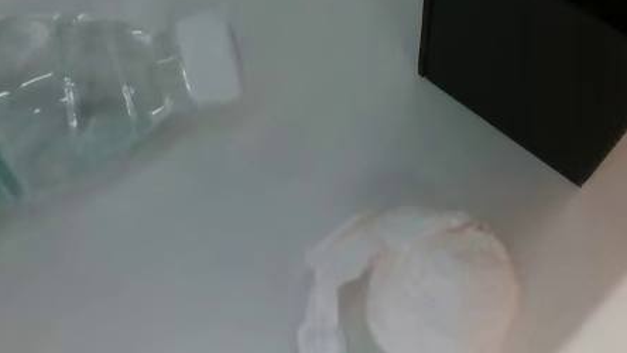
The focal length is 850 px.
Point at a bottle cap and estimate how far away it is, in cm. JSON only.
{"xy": [205, 40], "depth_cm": 29.2}
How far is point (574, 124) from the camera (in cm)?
26.0
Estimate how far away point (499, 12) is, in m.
0.233
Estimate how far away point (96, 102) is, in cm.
28.9
